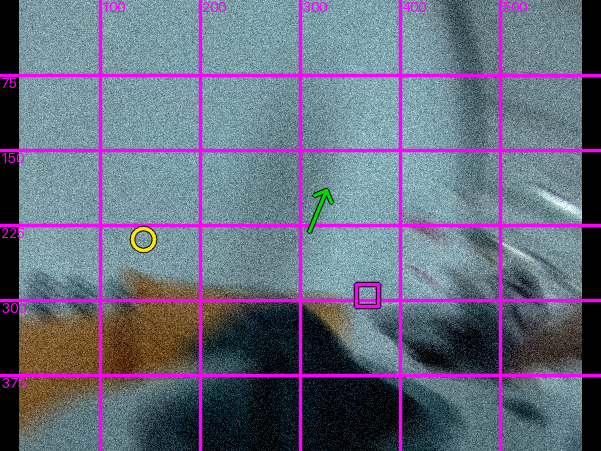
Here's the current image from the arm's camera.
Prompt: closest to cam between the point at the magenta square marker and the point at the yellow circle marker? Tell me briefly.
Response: Going with the point at the yellow circle marker.

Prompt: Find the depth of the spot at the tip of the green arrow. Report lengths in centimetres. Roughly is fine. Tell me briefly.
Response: About 58 cm.

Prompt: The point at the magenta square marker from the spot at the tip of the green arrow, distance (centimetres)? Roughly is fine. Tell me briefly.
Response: Roughly 65 cm.

